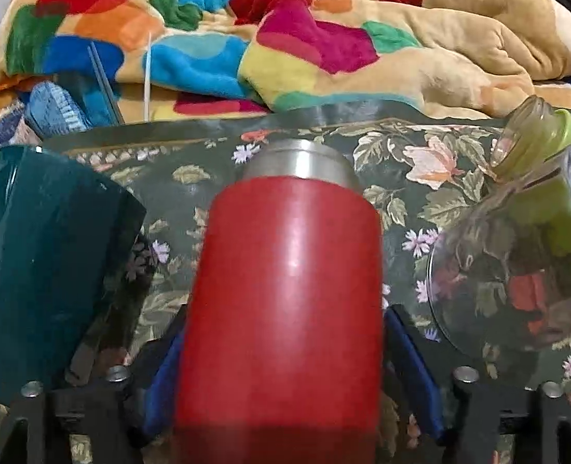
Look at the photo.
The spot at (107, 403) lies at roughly six centimetres from the camera.
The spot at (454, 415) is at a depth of six centimetres.
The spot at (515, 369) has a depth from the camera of eleven centimetres.
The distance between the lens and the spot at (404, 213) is fifteen centimetres.
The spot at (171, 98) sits thirty-three centimetres from the camera.
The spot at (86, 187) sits nine centimetres from the camera.
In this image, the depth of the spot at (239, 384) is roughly seven centimetres.
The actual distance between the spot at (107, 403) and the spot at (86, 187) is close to six centimetres.
